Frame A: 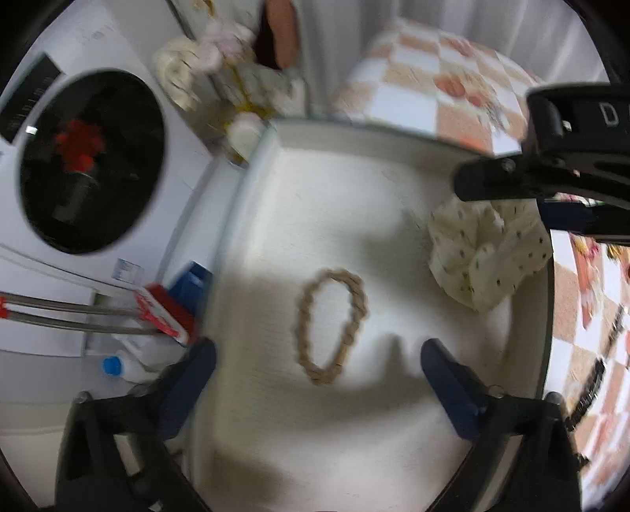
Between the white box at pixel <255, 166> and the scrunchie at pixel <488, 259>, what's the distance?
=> ~15.1 centimeters
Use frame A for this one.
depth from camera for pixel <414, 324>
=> ~13.8 centimeters
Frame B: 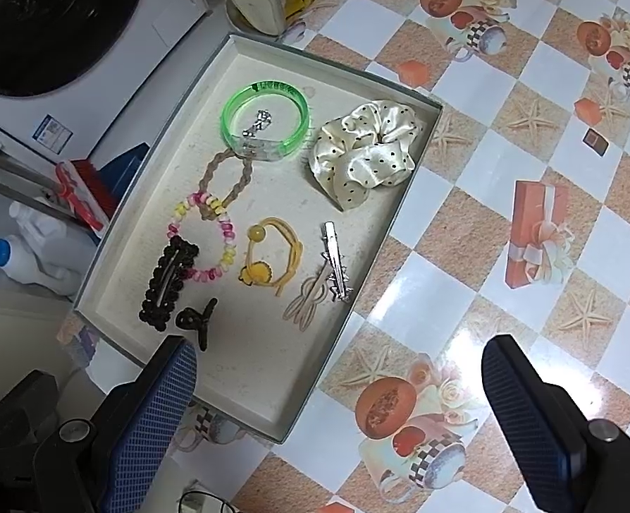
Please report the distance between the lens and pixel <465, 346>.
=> ~32.6 centimeters
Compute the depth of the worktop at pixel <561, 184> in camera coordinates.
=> ~33.7 centimeters
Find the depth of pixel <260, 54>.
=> ~37.9 centimeters
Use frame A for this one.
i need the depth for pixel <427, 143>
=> ~13.9 centimeters
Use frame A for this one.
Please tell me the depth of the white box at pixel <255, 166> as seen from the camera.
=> ~14.6 centimeters
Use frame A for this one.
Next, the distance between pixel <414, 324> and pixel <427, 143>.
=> ~12.1 centimeters
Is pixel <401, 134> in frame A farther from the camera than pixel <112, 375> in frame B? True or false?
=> False
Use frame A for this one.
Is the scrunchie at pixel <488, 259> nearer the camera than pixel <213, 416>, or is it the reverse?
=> The scrunchie at pixel <488, 259>
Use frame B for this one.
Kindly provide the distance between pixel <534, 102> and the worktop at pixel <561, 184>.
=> ~8.5 centimeters
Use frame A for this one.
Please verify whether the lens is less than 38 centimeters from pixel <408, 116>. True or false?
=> True
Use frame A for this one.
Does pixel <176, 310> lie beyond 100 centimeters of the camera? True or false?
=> False
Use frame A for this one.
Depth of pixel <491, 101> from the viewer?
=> ~18.5 centimeters
